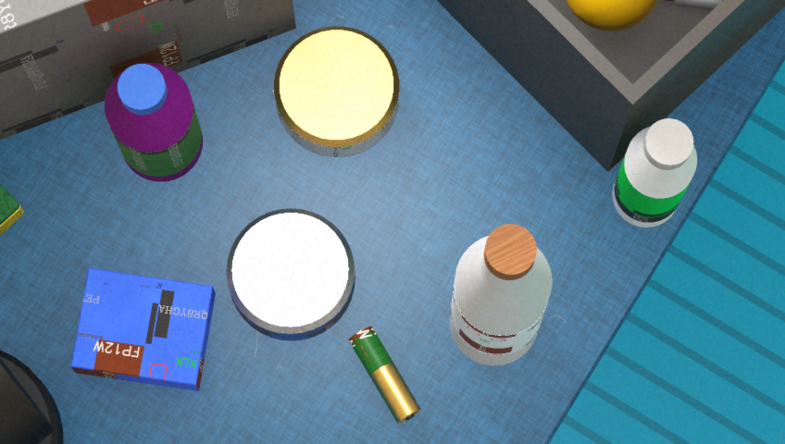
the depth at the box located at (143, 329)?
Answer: approximately 5.1 ft
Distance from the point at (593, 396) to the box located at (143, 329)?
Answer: approximately 2.9 ft
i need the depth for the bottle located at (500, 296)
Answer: approximately 4.7 ft
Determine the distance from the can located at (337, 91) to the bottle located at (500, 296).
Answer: approximately 0.8 ft
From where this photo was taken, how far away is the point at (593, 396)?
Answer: approximately 7.7 ft
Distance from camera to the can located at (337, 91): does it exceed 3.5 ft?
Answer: yes
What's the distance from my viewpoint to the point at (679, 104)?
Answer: approximately 5.3 ft
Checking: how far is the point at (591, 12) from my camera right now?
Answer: approximately 5.2 ft
